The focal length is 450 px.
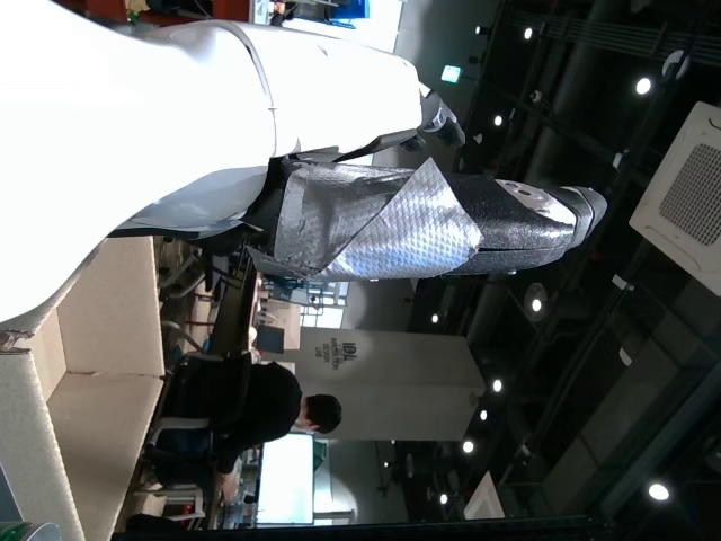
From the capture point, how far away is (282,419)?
6.980ft

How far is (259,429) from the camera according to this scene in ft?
6.987
